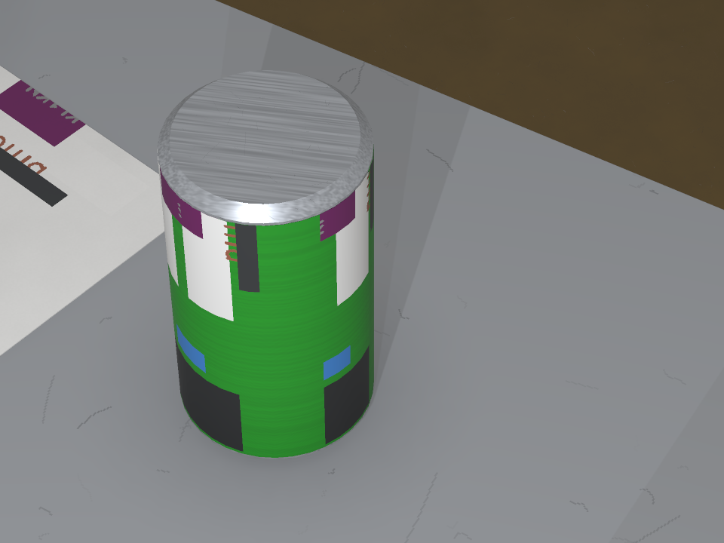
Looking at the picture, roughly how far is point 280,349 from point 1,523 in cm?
11.2

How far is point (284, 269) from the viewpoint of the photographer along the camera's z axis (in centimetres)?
70.7

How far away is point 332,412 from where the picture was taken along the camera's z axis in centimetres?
76.8

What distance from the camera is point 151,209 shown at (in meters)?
0.858

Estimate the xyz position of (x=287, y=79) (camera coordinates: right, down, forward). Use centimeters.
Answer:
(-2.3, -6.0, 72.7)

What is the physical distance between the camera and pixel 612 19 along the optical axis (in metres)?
2.002

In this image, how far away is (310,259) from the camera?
0.708m

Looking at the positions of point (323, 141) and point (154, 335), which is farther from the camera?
point (154, 335)

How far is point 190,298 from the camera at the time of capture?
73.3 cm

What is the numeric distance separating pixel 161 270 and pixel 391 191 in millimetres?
92

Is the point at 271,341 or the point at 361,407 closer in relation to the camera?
the point at 271,341

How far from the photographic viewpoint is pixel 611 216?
0.855m

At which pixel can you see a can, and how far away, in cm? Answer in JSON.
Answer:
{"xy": [271, 260], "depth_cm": 70.4}

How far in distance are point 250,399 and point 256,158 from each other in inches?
3.55

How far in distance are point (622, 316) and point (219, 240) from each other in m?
0.183

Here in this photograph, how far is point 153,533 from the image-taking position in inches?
29.97

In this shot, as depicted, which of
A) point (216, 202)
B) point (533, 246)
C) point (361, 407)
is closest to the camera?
point (216, 202)

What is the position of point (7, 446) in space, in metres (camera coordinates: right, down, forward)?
(-0.119, 0.059, 0.785)
